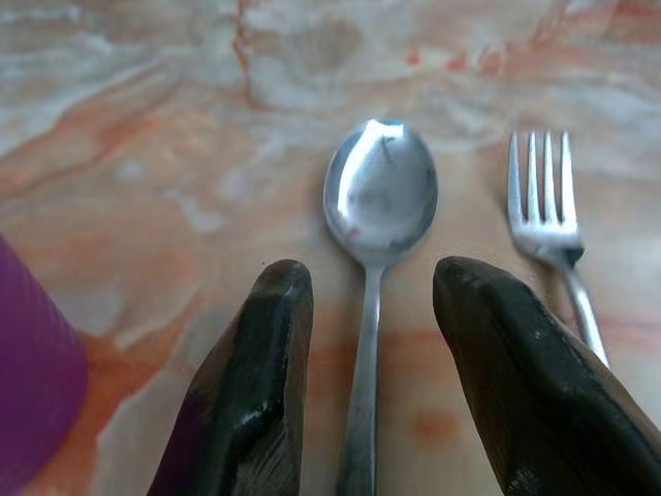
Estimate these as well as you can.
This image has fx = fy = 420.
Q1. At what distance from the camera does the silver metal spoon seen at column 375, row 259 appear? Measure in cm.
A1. The depth is 13.7 centimeters.

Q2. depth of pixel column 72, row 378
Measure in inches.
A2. About 4.3 inches from the camera.

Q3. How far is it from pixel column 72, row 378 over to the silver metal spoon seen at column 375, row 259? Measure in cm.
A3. About 9.2 centimeters, straight-line.

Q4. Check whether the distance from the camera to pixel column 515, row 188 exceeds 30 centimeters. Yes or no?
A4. no

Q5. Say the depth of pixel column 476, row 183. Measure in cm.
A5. The camera is 16.4 centimeters from pixel column 476, row 183.

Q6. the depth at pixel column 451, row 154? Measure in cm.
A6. Its depth is about 17.7 centimeters.

